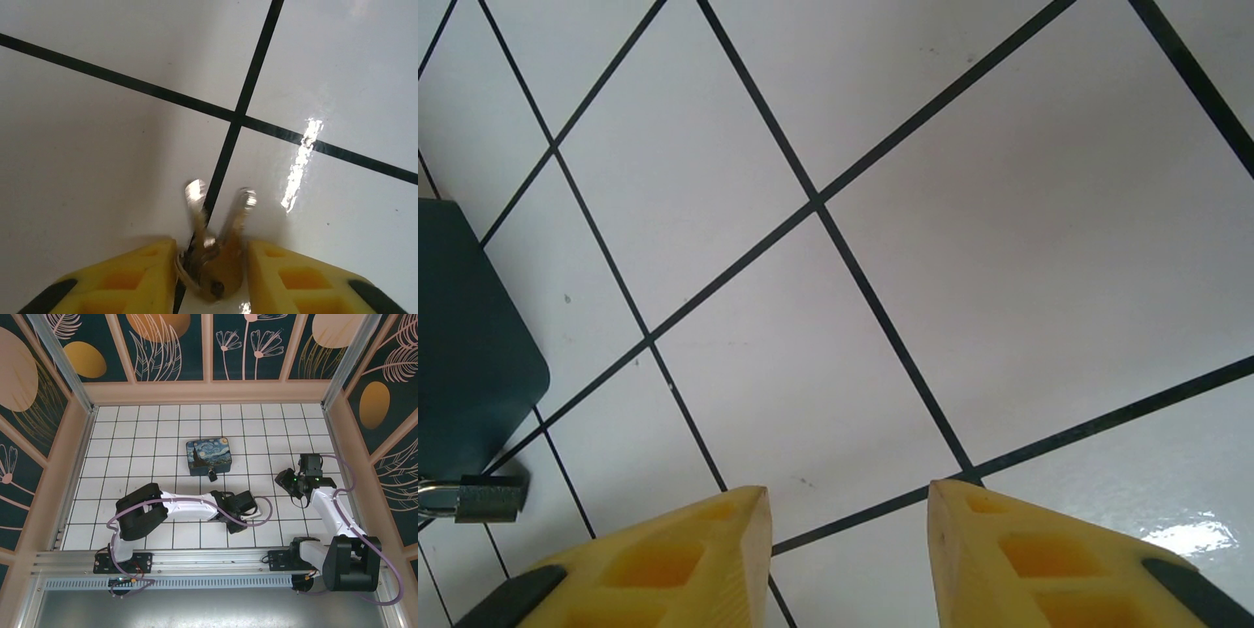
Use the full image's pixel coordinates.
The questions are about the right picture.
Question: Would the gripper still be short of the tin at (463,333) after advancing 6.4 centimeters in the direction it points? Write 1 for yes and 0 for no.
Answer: 1

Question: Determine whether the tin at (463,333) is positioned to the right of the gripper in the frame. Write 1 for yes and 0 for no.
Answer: 0

